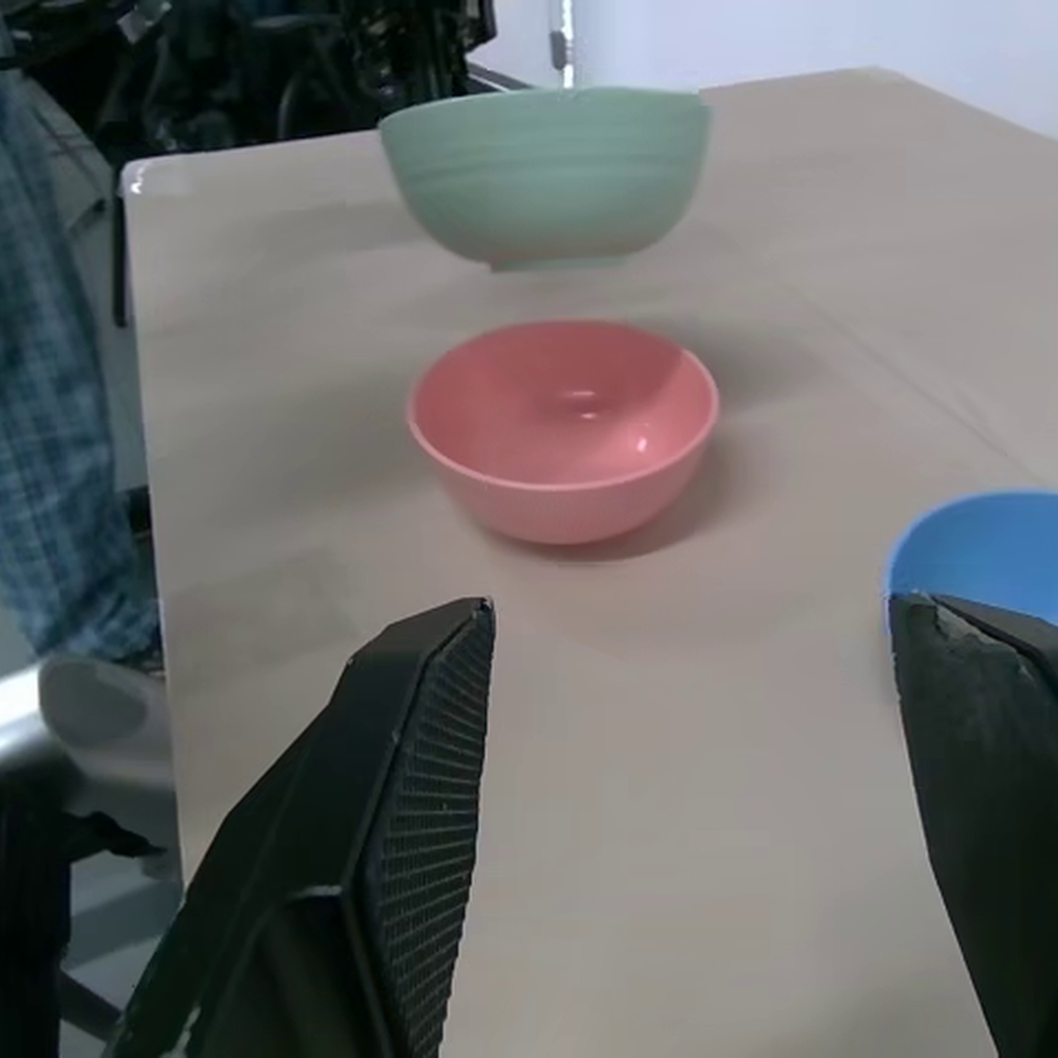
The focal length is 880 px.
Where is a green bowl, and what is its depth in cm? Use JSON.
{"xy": [543, 177], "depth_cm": 31.9}
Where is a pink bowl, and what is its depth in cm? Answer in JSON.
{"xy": [563, 428], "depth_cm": 41.5}
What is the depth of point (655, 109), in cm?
31.8
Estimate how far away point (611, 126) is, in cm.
31.4
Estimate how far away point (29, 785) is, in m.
0.44
